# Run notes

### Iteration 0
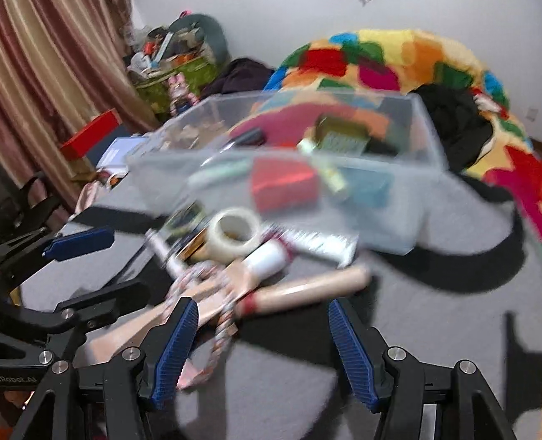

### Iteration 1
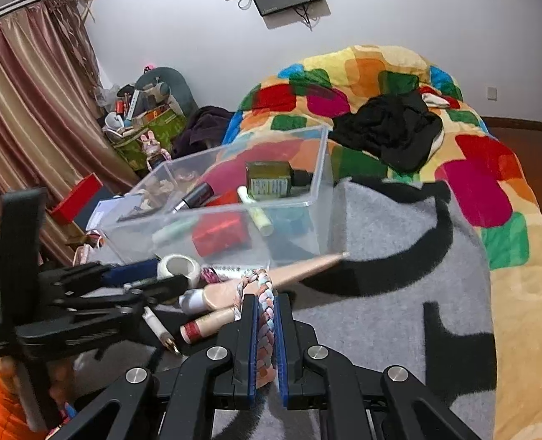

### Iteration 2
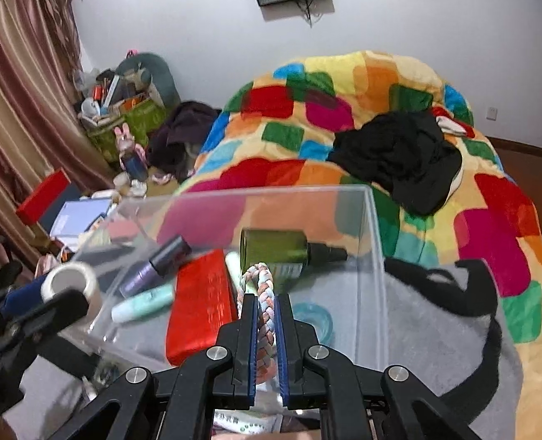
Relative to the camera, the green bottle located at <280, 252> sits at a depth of 194mm.
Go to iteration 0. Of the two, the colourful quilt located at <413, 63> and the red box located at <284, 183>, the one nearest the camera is the red box.
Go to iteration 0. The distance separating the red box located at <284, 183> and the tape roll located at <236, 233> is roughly 49mm.
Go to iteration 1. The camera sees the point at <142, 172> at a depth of 1910mm.
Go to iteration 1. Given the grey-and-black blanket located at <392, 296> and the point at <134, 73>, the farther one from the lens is the point at <134, 73>.
